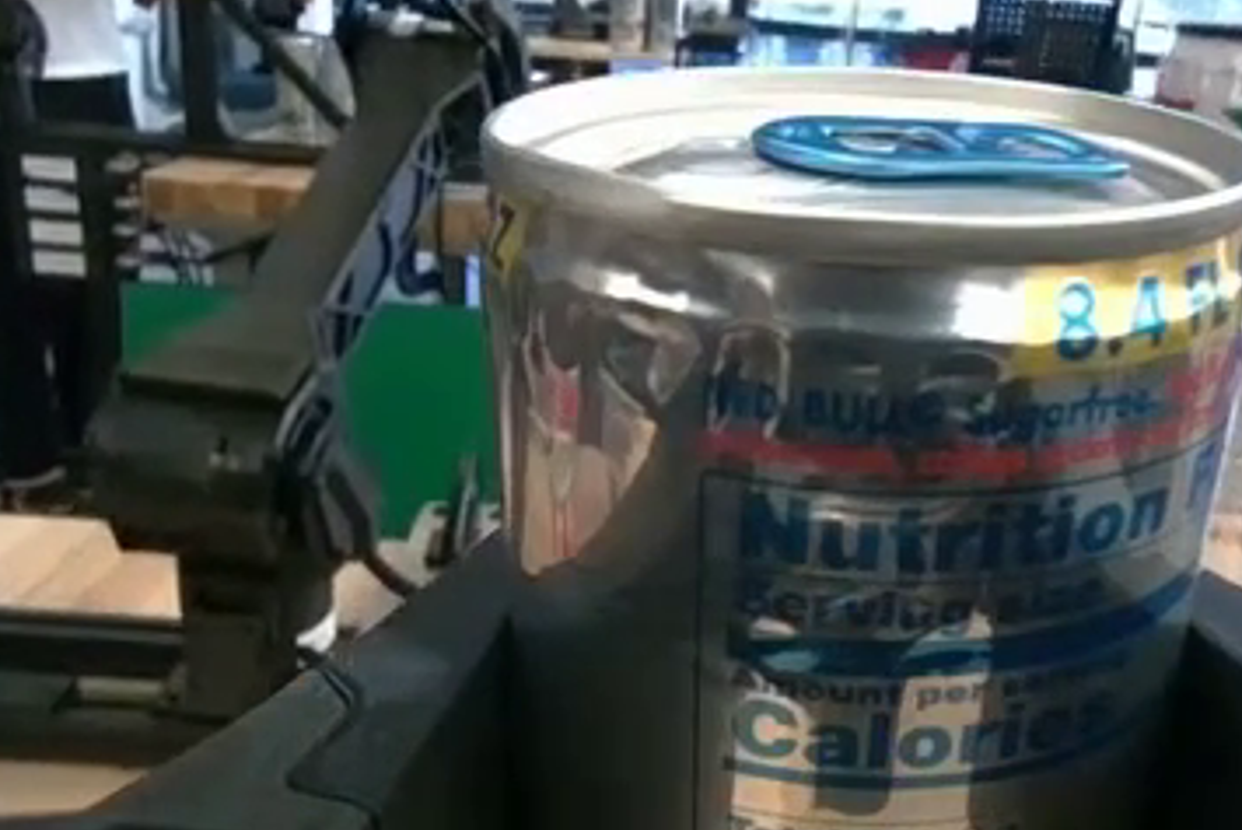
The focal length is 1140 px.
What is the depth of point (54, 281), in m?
1.54
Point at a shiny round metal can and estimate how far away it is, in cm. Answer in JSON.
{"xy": [865, 390], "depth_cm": 6.2}
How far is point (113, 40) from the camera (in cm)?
164.4
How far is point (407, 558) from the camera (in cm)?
56.2
